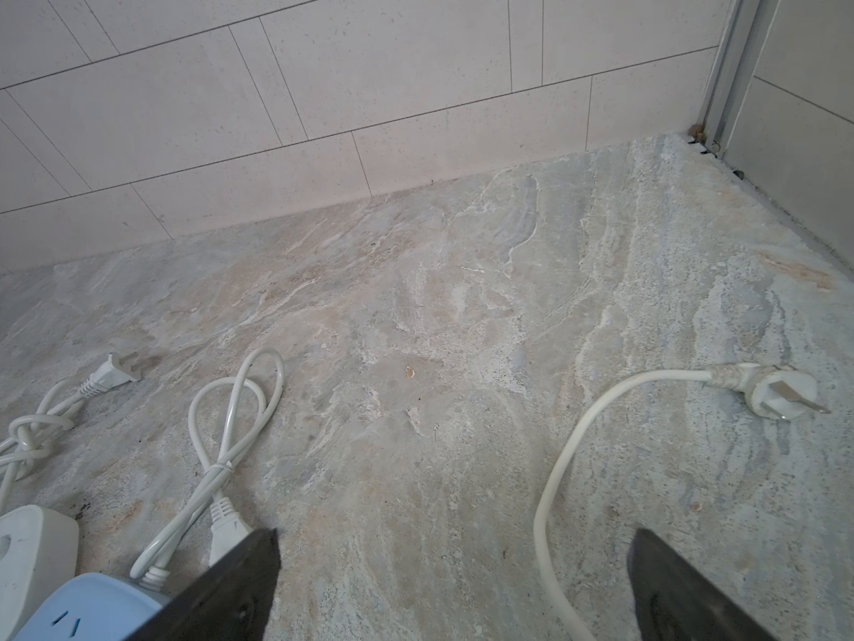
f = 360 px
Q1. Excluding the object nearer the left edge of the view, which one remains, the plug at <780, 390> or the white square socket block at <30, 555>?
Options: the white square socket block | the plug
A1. the plug

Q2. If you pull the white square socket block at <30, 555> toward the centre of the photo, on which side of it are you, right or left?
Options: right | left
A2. right

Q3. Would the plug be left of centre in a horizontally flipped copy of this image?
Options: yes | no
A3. yes

